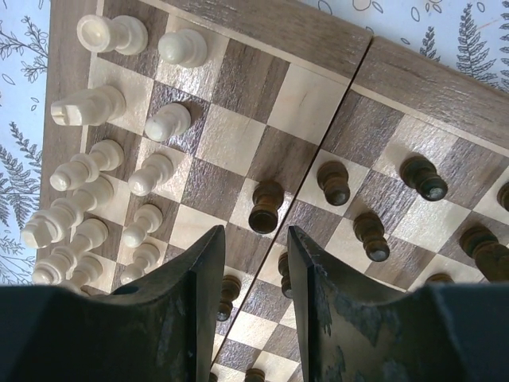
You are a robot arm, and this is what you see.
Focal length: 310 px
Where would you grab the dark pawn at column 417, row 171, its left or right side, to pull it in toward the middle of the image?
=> Left
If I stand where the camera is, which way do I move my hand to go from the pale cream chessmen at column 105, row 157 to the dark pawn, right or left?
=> Right
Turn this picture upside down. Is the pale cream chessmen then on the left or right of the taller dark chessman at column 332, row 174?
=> Right
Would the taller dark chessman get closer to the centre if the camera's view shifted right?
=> Yes
